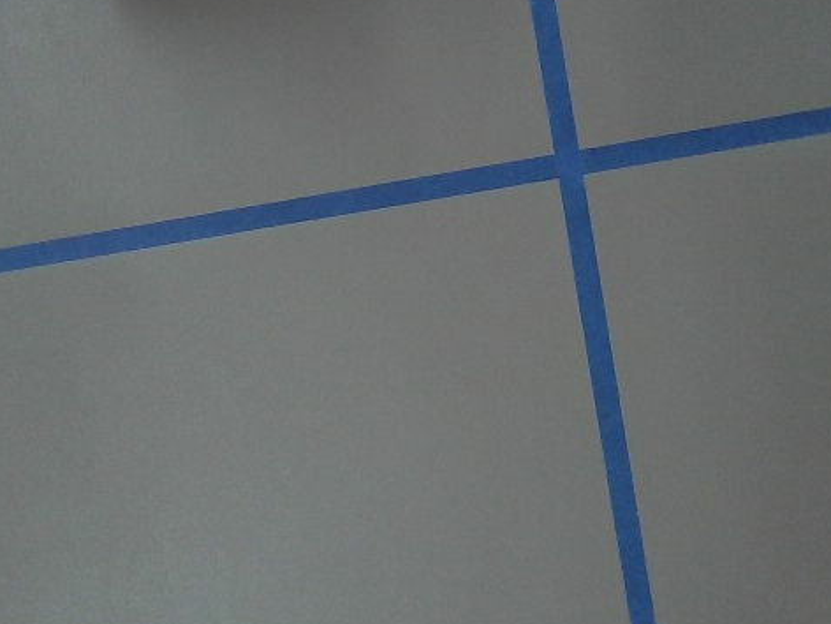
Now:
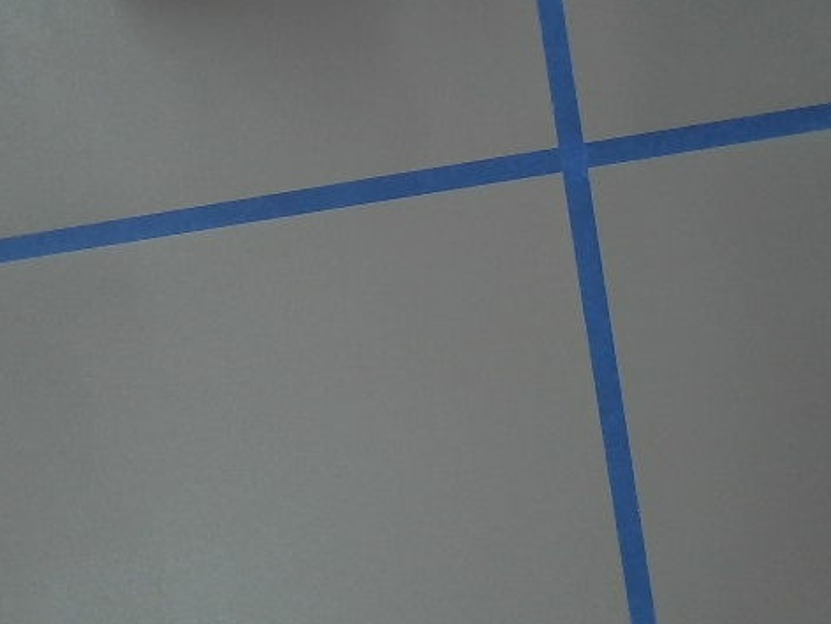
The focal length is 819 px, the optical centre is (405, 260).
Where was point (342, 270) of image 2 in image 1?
[341, 278]
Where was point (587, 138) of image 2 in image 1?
[582, 145]
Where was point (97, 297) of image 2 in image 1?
[99, 306]
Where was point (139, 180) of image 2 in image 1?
[140, 190]
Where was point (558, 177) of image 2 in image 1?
[555, 183]
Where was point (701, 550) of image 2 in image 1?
[700, 553]
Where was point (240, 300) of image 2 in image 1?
[240, 308]
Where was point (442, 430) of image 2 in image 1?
[442, 436]
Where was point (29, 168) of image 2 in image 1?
[30, 179]
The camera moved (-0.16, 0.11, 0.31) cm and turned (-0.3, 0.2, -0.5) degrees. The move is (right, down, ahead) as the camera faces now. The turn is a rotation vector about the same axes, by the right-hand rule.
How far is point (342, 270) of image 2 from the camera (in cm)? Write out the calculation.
Same point in image 1: (341, 278)
Lens distortion: small
With the camera's turn undone = (341, 278) rotated by (0.3, -0.2, 0.5) degrees = (338, 273)
Disparity in x = 338 - 342 = -4 px, too small to triangulate
Estimated depth ≈ 33.5 cm
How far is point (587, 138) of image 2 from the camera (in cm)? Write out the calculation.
Same point in image 1: (582, 145)
Lens distortion: small
With the camera's turn undone = (582, 145) rotated by (0.3, -0.2, 0.5) degrees = (580, 142)
Disparity in x = 580 - 587 = -7 px, too small to triangulate
Estimated depth ≈ 32.5 cm
